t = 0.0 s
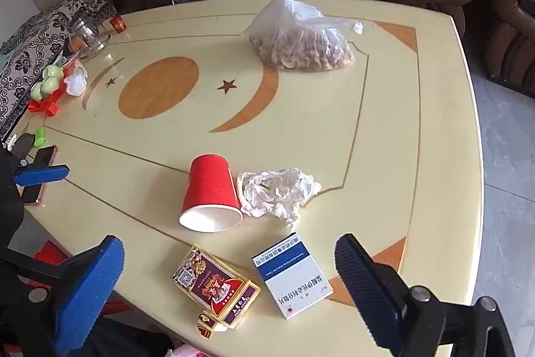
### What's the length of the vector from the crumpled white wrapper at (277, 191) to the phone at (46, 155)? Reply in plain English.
Roughly 22.3 inches in a straight line.

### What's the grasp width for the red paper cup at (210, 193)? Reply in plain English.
roughly 2.6 inches

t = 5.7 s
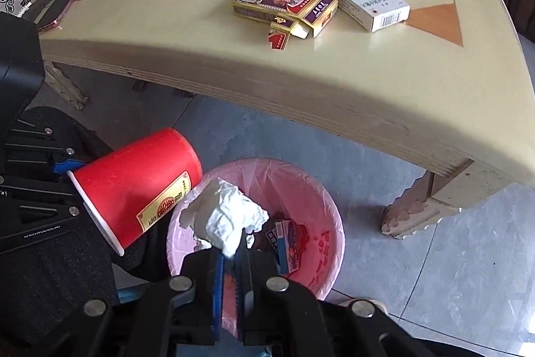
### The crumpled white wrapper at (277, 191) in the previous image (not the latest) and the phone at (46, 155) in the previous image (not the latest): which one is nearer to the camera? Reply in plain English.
That's the crumpled white wrapper.

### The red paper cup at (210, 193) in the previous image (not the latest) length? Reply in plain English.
Probably 4.0 inches.

